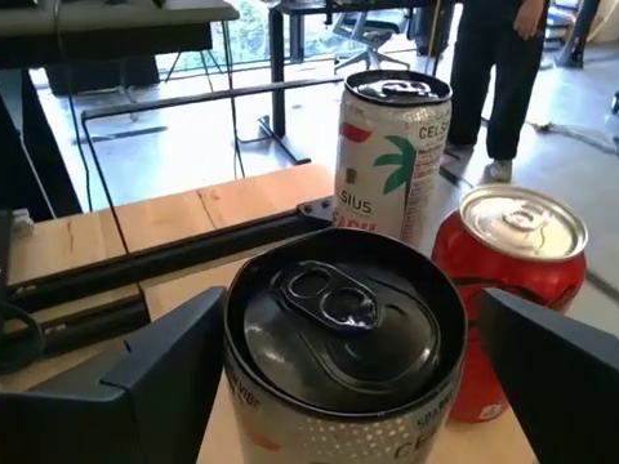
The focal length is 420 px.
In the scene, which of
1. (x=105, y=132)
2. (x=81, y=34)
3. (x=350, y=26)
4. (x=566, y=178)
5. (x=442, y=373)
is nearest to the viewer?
(x=442, y=373)

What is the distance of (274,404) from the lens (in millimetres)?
85

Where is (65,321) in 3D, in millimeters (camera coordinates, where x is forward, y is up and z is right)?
(318, -67, -183)

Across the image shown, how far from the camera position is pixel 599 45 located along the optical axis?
427.8 centimetres

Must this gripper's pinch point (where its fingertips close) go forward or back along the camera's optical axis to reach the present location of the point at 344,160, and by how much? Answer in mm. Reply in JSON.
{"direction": "forward", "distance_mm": 106}

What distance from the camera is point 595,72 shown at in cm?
355.1

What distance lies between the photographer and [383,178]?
209 millimetres

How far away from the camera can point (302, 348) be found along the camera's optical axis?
95mm

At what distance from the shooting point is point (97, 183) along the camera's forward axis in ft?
6.790

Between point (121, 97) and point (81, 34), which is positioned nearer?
point (81, 34)

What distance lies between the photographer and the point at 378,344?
96 millimetres

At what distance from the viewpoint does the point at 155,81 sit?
3035 millimetres

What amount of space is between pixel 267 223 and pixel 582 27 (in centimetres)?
432.7

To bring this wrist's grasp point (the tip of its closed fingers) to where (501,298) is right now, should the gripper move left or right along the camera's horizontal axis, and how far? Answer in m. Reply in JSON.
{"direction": "right", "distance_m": 0.029}

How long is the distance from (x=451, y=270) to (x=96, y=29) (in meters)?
0.592

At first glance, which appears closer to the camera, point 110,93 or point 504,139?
point 504,139

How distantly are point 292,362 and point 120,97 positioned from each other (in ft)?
10.543

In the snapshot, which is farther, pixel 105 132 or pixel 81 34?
pixel 105 132

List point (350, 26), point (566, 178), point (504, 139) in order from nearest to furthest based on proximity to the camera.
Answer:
point (504, 139), point (566, 178), point (350, 26)

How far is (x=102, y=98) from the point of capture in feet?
9.419

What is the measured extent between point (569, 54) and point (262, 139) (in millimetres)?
3043

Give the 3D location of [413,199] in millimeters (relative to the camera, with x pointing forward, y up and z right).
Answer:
(217, 17, 54)

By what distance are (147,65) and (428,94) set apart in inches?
125.26

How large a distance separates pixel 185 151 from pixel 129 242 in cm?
205.4

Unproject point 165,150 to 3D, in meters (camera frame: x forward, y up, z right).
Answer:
(2.354, 0.455, -0.797)

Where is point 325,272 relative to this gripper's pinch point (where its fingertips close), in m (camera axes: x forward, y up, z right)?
(0.001, 0.008, -0.010)

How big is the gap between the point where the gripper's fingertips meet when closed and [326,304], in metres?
0.012
